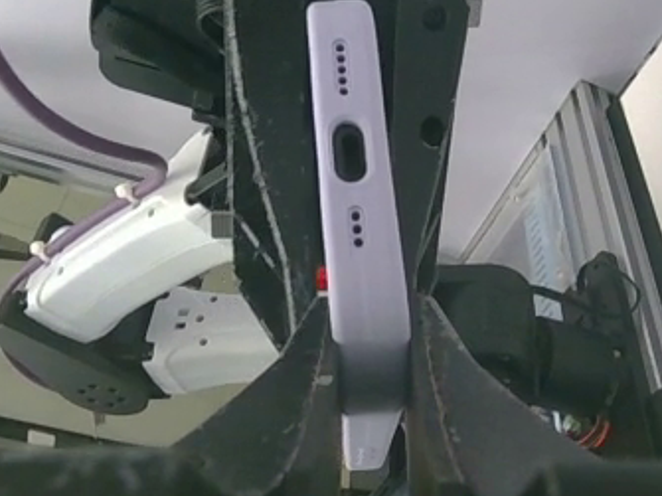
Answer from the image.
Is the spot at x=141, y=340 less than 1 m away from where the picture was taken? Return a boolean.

True

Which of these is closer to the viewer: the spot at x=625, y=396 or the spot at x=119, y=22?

spot at x=119, y=22

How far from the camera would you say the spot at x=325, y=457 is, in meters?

0.085

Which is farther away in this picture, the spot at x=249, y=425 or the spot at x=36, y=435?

spot at x=36, y=435

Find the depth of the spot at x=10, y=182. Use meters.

0.918

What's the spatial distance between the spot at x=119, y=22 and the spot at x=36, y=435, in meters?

2.624

